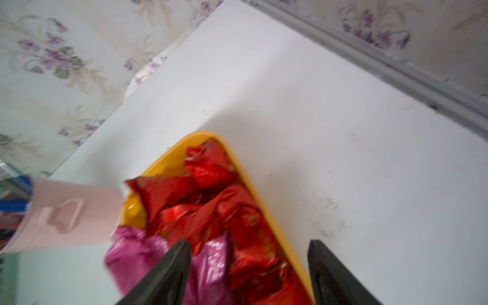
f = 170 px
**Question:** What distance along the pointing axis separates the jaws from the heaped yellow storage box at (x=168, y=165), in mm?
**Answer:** About 122 mm, forward only.

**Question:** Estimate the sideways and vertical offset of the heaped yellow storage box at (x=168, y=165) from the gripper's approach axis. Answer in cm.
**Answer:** It's 9.7 cm left and 2.3 cm down in the gripper's frame.

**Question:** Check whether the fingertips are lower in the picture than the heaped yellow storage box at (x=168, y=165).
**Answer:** Yes.

